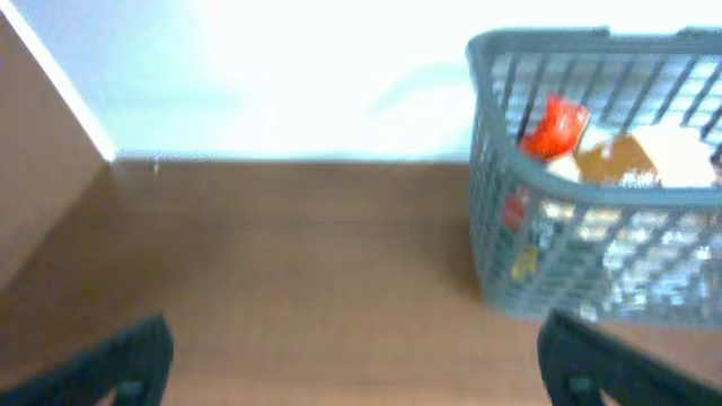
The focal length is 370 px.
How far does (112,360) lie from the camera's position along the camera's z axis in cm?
7.3

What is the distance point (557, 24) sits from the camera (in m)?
0.52

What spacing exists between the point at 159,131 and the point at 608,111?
757mm

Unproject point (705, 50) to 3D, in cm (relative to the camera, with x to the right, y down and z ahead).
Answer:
(41.8, -18.7, 44.3)

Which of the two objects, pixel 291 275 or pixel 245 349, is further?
pixel 291 275

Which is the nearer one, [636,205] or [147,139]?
[636,205]

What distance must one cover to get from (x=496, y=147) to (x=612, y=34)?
28.3 cm

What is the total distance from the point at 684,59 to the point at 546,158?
19.6 cm

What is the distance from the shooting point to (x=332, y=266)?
0.55 metres

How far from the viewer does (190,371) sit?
0.44 m

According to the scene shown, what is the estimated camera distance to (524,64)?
47.0 cm

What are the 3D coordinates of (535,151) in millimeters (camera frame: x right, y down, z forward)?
(242, -73, 512)

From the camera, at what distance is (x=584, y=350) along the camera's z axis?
7.7cm

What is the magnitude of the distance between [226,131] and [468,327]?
537mm

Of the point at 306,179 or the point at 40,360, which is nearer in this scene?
the point at 40,360

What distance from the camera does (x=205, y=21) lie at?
54.4 cm

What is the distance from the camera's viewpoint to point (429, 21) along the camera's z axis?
52.8cm
